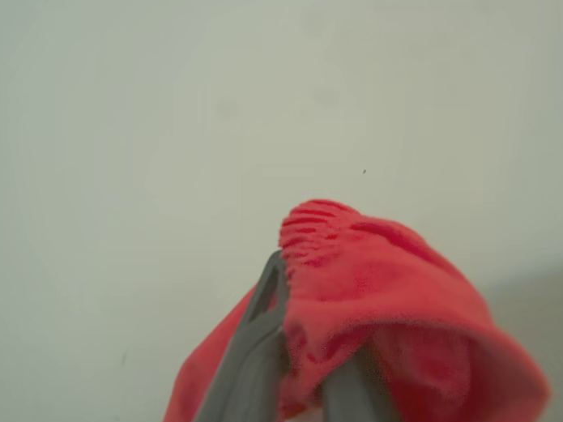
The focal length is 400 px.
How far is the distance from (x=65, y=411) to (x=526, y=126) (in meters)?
0.805

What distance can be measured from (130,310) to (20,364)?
14.5cm

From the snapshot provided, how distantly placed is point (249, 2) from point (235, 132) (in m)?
0.143

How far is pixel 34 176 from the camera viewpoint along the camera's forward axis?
17.43 inches

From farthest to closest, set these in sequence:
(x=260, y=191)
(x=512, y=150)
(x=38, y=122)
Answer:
(x=512, y=150) > (x=260, y=191) > (x=38, y=122)

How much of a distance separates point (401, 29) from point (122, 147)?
1.243 ft

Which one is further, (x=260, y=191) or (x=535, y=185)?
(x=535, y=185)

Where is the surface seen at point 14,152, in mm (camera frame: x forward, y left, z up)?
(432, 281, 61)

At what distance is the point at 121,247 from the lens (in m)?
0.484

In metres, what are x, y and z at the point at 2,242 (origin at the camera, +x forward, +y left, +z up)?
(0.447, 0.309, -0.035)

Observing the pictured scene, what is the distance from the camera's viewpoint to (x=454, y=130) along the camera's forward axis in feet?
1.889

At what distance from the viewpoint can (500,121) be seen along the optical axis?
594mm

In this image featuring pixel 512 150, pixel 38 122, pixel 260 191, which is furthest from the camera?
pixel 512 150

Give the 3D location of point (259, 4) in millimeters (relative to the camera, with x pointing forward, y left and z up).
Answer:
(465, 24, 234)

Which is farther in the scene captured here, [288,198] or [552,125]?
[552,125]

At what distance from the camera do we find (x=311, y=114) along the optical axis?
0.512 m

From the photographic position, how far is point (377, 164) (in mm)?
554

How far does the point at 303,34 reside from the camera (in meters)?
0.486

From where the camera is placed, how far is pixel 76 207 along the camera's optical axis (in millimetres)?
461

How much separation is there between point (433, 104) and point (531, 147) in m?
0.218

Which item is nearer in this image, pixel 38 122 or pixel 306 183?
pixel 38 122

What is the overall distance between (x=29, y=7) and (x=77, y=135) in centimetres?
12.5

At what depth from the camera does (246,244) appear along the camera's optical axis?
1.732 ft
